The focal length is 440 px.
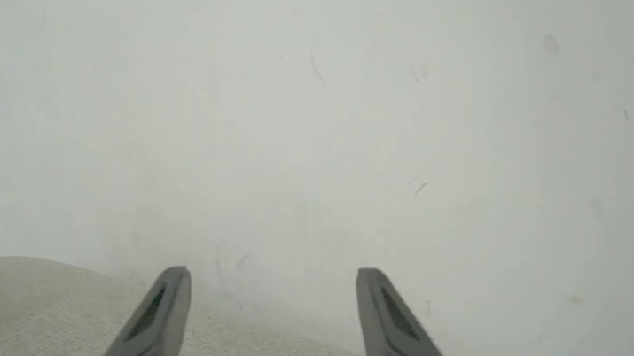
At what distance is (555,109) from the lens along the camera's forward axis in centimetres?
37.8

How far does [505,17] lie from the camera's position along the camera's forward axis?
0.38 metres

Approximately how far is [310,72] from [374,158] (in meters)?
0.11

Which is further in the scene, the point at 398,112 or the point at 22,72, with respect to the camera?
the point at 22,72

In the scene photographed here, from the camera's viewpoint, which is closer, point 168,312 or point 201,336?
point 168,312

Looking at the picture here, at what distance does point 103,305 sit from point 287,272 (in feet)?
0.69

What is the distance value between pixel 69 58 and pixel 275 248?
37.4 centimetres

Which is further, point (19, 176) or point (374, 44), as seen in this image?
point (19, 176)

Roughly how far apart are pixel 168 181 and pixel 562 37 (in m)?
0.44

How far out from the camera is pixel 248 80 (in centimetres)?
47.8

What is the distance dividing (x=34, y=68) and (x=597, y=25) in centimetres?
65.6

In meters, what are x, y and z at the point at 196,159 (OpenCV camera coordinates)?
(-0.149, -0.022, 0.530)

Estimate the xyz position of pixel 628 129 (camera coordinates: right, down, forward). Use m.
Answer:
(0.238, -0.036, 0.362)

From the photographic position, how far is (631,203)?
0.37 metres

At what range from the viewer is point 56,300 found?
392 millimetres

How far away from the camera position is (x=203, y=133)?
51.7cm

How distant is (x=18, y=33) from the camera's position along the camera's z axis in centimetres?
59.4

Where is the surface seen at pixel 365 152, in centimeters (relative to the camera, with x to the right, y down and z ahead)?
(4.6, -2.4, 44.6)

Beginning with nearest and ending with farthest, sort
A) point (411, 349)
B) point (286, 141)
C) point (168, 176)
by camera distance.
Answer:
point (411, 349), point (286, 141), point (168, 176)

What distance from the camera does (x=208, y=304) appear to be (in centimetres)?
57.9

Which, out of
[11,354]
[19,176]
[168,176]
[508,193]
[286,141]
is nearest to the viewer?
[11,354]

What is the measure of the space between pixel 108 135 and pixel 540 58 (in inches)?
19.76

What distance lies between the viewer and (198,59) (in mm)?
496
